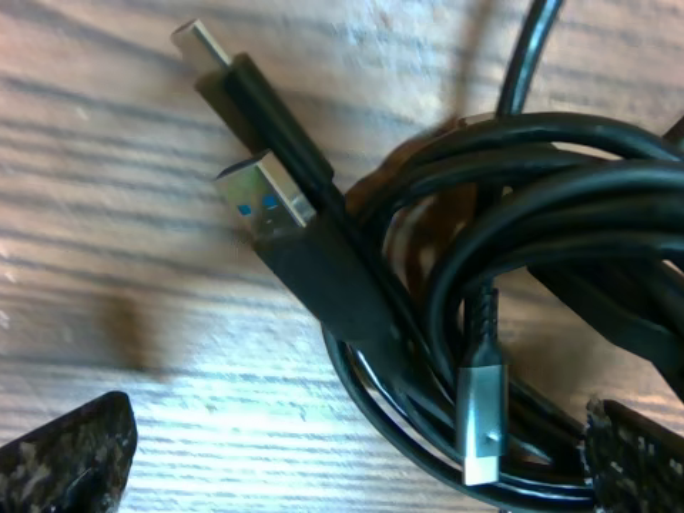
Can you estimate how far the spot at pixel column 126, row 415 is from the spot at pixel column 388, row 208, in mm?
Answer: 68 mm
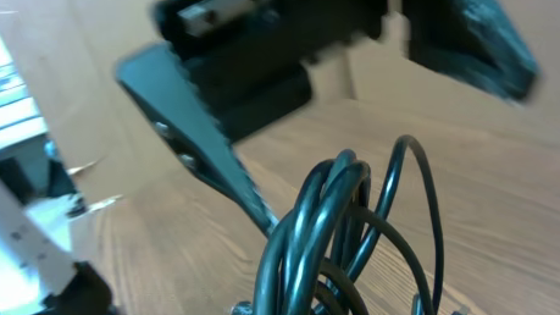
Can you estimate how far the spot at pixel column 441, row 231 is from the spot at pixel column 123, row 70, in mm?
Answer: 509 mm
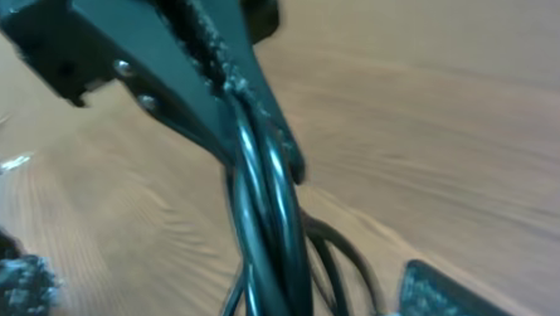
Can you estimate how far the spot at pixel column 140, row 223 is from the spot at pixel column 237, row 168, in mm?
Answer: 539 mm
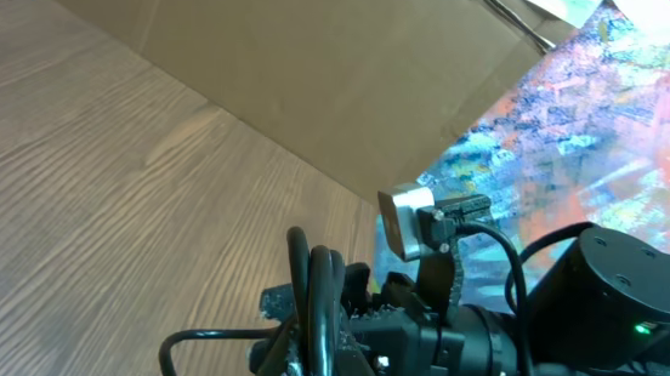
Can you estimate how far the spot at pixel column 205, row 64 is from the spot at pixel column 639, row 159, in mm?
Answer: 849 mm
